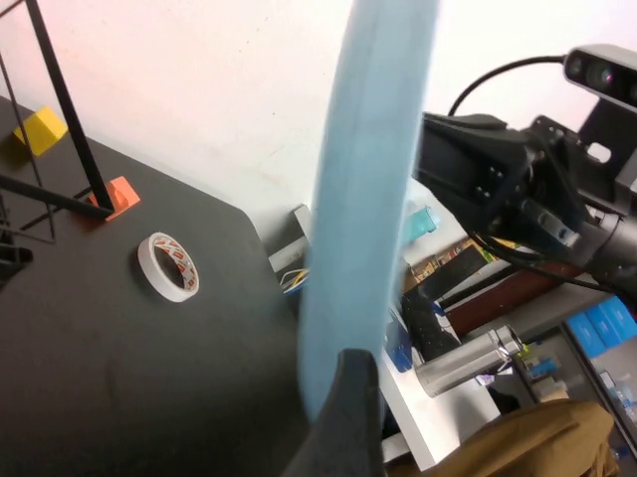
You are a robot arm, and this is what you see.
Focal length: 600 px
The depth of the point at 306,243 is 134.4 centimetres.
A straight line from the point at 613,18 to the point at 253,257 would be 77.9 centimetres long.
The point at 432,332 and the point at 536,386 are 109.6 centimetres apart.
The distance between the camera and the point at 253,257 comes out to 110.5 centimetres.
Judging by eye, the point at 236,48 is 80.1 centimetres from the camera.
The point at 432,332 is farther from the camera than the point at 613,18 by 55.3 centimetres.
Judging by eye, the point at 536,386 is 249.2 centimetres from the camera.
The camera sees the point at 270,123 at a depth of 97.9 centimetres.
